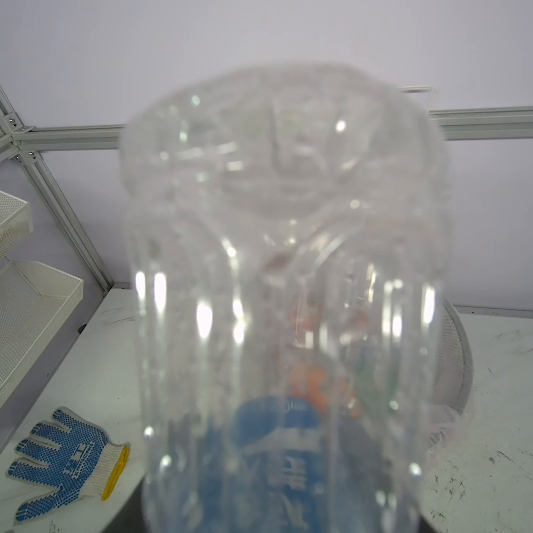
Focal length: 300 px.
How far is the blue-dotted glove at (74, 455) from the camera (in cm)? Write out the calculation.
Actual size ~ 19.0 cm
Endpoints: (7, 474), (115, 444)
Apparent size = sqrt((115 - 7)**2 + (474 - 444)**2) = 112 px
Depth = focal length * actual size / apparent size = 300 * 19.0 / 112 = 50.9 cm
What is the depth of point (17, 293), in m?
0.59
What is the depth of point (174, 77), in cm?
48.3
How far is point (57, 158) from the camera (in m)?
0.63
